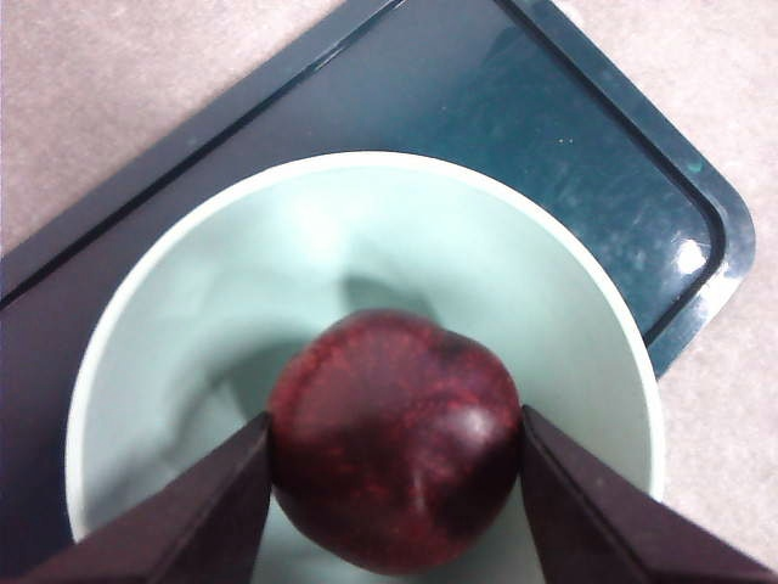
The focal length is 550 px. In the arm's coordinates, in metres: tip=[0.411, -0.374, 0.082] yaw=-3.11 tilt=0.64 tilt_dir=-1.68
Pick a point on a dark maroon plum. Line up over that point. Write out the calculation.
Dark maroon plum: at (396, 476)
Where the gripper would land: (402, 425)
Offset right in the image ~ -0.003 m
Offset up in the image ~ -0.010 m
Image right, in the arm's axes = (cos(yaw), sin(yaw)) = (cos(-3.11), sin(-3.11)) = (-1.000, -0.032)
Image up, in the arm's axes = (-sin(yaw), cos(yaw)) = (0.032, -1.000)
Move = offset right * image right + offset up * image up = -0.003 * (-1.000, -0.032) + (-0.010) * (0.032, -1.000) = (0.003, 0.010) m
Target = tip + move = (0.411, -0.374) + (0.003, 0.010) = (0.414, -0.364) m
Length of the move = sqrt(0.003**2 + 0.010**2) = 0.010 m
Lined up before moving (within 0.02 m)? 0.010 < 0.02, so yes
